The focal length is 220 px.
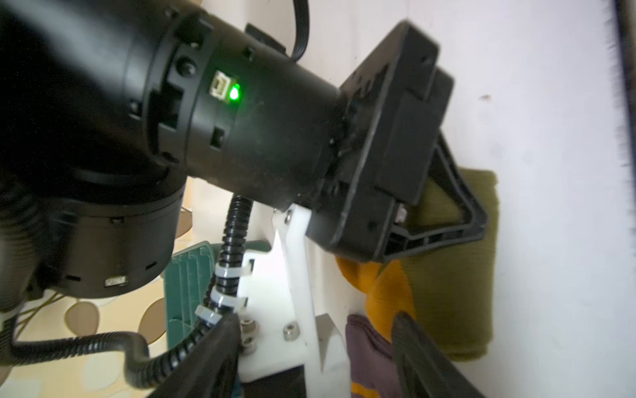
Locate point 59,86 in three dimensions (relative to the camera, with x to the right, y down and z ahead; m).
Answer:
(-0.073, -0.030, 0.062)

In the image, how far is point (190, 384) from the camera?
0.060 metres

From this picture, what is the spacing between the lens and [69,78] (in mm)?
62

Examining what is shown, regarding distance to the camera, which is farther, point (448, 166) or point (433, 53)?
point (448, 166)

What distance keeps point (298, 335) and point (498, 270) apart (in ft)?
0.413

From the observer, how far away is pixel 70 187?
0.268 ft

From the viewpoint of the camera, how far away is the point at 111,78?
0.063 metres

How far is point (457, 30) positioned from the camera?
0.150m

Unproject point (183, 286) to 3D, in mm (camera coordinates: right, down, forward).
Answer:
(-256, 155, 420)

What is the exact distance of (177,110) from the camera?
0.070 metres

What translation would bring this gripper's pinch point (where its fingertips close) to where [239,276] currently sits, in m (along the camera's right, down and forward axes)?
(-0.033, -0.020, 0.002)

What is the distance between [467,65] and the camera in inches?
5.73

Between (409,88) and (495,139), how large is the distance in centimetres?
11.1

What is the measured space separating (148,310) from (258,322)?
64.4cm

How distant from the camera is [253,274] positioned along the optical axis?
0.097m

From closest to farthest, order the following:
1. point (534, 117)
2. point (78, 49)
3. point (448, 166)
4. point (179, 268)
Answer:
1. point (78, 49)
2. point (448, 166)
3. point (534, 117)
4. point (179, 268)

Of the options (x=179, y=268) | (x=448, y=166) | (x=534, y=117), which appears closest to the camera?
(x=448, y=166)

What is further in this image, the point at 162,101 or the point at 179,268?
the point at 179,268

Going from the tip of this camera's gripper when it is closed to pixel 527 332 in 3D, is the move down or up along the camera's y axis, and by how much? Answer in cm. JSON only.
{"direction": "down", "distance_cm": 2.0}

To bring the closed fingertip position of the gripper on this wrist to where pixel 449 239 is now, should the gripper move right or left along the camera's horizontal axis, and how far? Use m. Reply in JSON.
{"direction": "right", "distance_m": 0.065}

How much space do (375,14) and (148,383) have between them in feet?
0.896

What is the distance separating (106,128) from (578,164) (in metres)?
0.204

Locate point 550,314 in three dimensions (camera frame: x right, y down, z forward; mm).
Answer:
(125, 59, 120)

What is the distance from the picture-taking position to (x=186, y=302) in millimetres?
413

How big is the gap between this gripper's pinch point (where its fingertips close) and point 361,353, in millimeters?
123

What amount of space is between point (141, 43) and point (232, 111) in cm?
2.8

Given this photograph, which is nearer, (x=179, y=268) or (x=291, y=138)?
(x=291, y=138)
